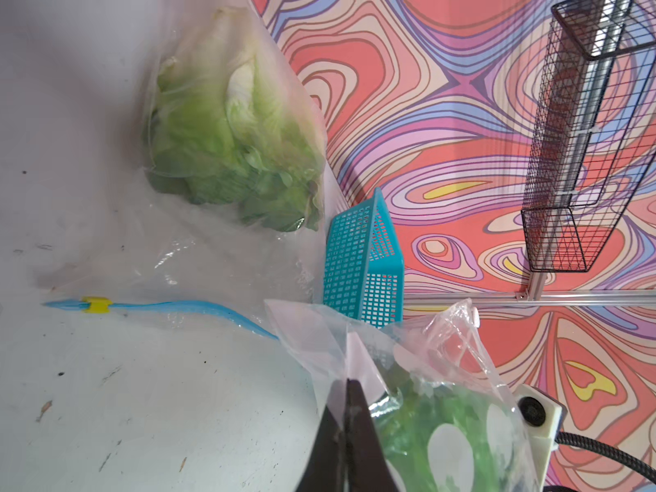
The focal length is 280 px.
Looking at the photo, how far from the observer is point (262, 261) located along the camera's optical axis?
0.366 metres

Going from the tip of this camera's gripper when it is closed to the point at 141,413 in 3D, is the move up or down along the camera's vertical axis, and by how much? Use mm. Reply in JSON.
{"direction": "down", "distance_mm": 74}

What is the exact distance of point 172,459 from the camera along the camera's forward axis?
24.4 centimetres

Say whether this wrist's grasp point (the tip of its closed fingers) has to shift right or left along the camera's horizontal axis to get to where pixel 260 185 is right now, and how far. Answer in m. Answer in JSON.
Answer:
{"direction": "left", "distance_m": 0.066}

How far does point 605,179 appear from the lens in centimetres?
50.4

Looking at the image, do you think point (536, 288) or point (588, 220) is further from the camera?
point (536, 288)

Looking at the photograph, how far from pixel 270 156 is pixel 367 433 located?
22.3cm

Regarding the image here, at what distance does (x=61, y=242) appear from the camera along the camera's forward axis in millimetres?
189

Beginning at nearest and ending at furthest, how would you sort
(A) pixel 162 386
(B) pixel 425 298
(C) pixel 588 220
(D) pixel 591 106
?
(A) pixel 162 386
(D) pixel 591 106
(C) pixel 588 220
(B) pixel 425 298

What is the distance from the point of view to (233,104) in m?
0.226

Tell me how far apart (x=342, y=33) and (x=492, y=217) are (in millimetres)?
513

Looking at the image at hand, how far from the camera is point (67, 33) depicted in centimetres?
19.9

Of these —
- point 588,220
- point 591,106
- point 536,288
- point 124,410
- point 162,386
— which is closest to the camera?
point 124,410

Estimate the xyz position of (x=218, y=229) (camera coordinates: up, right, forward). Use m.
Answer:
(0.017, -0.118, 0.306)

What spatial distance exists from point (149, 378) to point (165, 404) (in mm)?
28

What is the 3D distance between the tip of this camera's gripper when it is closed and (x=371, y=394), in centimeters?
4.0

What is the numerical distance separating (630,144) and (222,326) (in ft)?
2.332

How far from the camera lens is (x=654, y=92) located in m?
0.395

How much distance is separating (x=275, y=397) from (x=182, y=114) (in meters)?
0.325

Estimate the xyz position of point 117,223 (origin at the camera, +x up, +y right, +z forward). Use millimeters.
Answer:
(16, -160, 220)

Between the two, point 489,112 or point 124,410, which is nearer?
point 124,410

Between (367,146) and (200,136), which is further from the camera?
(367,146)

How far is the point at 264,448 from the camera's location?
0.344m

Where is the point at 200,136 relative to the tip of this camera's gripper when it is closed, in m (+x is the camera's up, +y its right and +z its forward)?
(0.127, -0.102, 0.118)

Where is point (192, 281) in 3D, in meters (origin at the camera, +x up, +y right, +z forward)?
(-0.032, -0.129, 0.273)

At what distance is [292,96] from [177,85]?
12.9 centimetres

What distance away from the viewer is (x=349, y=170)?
2.071 ft
